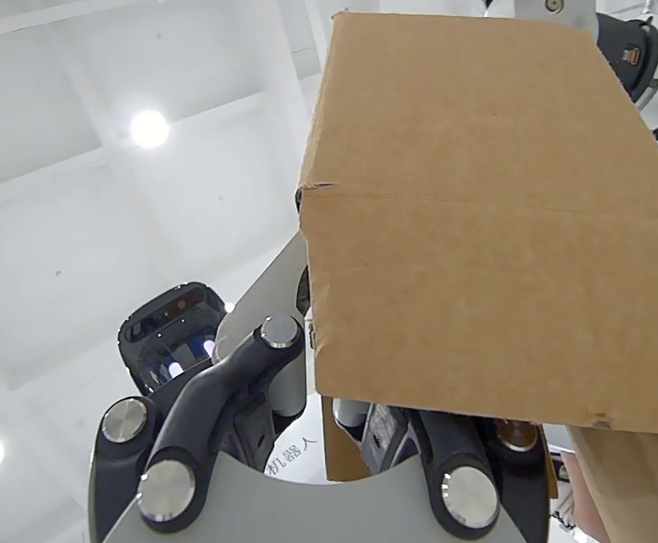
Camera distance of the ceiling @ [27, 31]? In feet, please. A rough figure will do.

approx. 9 ft

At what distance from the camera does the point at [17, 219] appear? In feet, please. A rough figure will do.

approx. 10 ft

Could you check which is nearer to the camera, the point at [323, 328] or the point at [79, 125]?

the point at [323, 328]

